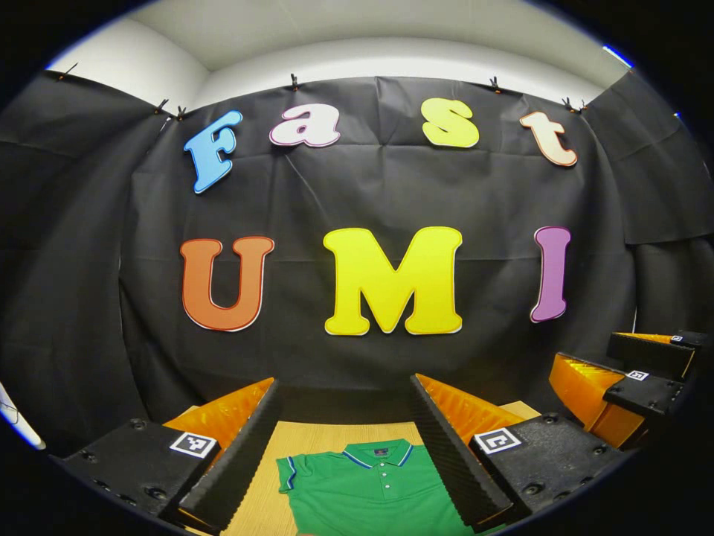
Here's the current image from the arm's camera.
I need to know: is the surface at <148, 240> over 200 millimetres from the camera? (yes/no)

yes

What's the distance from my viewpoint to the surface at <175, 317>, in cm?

49.4 centimetres

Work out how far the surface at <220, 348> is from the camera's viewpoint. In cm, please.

50.0 centimetres

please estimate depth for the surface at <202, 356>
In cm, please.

49.7 centimetres

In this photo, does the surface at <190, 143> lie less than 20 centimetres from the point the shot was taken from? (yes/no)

no

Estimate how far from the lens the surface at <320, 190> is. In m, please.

0.521 metres

